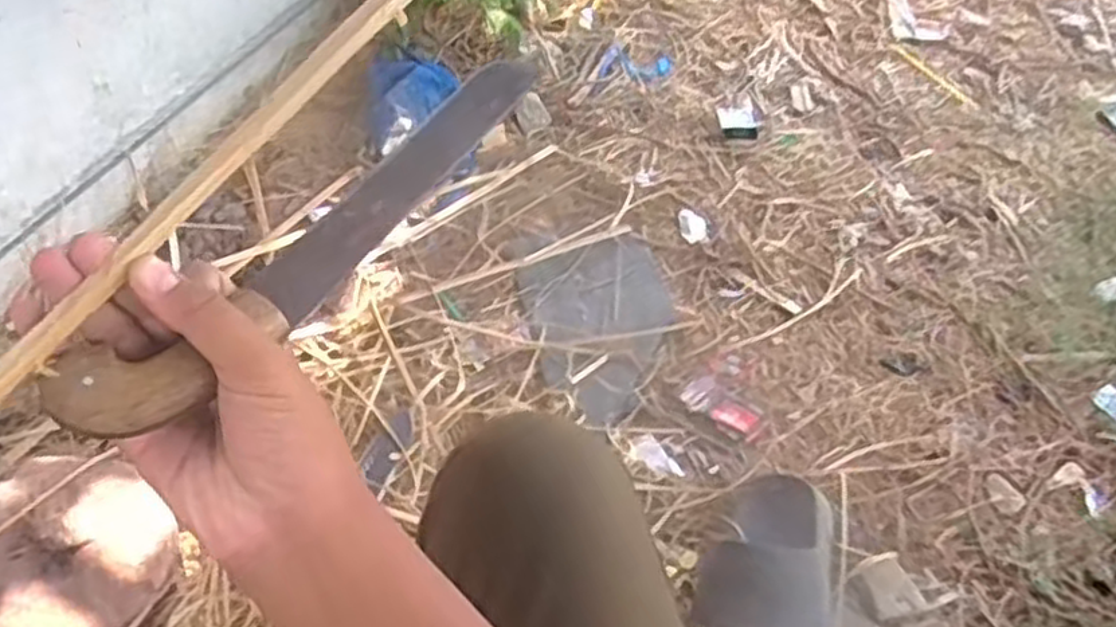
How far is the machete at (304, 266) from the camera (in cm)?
43.6
